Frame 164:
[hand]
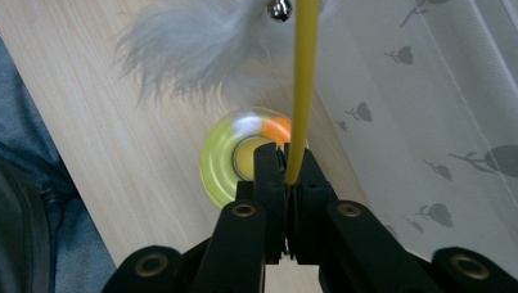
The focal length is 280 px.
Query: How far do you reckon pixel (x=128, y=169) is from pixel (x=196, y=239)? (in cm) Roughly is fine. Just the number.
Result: 11
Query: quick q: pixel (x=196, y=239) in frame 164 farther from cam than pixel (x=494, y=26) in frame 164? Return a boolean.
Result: True
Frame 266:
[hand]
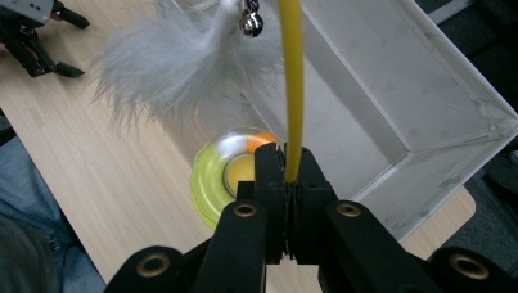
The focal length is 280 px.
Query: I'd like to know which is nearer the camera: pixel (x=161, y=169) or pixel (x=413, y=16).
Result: pixel (x=413, y=16)
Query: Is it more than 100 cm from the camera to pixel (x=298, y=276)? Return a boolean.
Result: False
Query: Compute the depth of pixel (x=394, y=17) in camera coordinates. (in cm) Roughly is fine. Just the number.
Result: 41
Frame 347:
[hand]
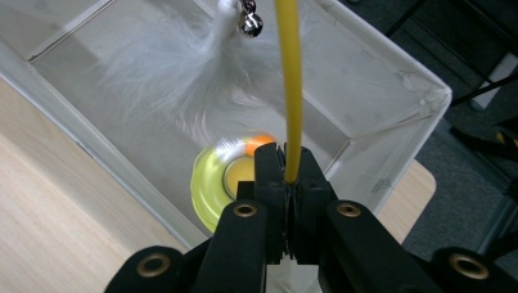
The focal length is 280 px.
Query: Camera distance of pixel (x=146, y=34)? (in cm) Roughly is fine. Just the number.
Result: 45
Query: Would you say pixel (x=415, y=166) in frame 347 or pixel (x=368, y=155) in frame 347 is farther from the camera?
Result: pixel (x=415, y=166) in frame 347
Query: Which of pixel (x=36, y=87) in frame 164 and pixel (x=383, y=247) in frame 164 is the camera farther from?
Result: pixel (x=36, y=87) in frame 164
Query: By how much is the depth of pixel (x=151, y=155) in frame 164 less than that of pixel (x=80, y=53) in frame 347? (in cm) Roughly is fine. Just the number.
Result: 13
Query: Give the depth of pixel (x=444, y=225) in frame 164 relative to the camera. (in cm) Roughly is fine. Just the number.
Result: 21
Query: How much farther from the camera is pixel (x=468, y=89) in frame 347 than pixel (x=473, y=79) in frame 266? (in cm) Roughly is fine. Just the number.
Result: 89
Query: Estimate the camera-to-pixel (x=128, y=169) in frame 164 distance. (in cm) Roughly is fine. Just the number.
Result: 30
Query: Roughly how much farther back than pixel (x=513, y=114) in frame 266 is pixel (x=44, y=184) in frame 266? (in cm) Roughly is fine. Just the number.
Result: 11
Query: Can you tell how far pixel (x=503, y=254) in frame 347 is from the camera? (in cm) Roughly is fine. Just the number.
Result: 107
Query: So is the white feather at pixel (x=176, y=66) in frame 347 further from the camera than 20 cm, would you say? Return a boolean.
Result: True
